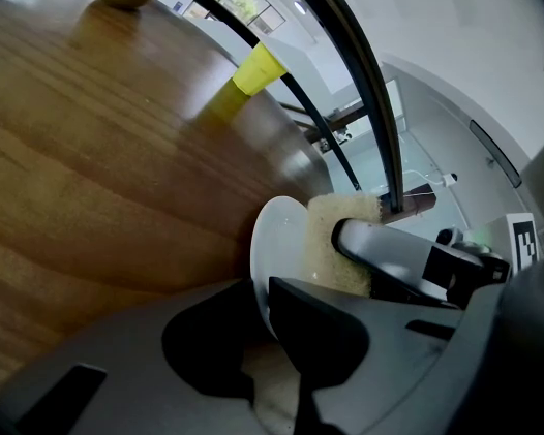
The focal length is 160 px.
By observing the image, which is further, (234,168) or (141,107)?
(234,168)

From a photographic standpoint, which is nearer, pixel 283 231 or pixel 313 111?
pixel 283 231

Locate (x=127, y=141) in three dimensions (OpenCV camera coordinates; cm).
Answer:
(-8.5, -4.4, 6.4)

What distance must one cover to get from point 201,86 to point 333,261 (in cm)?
21.4

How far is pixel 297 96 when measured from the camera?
394 mm

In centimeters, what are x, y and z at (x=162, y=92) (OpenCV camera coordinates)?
(-9.0, -10.3, 8.9)

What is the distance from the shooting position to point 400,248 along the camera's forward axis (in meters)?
0.072

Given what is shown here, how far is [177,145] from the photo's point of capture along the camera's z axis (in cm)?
9.3

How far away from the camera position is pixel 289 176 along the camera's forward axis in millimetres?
230

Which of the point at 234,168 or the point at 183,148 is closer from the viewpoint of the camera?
the point at 183,148

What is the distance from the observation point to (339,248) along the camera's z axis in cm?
9.7

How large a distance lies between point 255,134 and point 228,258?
0.529ft

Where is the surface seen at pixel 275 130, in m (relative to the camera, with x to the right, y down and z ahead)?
(0.008, -0.153, 0.251)

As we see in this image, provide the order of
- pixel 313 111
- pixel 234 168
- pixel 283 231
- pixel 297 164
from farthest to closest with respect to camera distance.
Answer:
pixel 313 111
pixel 297 164
pixel 283 231
pixel 234 168

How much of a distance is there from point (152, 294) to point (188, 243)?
0.035 meters

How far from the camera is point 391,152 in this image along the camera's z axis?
541mm

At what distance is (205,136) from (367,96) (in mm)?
533

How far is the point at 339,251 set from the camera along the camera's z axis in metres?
0.100

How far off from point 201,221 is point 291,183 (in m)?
0.160

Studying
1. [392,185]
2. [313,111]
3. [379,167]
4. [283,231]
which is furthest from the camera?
[379,167]

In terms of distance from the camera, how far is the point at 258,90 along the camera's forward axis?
206mm

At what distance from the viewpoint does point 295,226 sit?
186 mm

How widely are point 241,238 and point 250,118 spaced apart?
6.75 inches
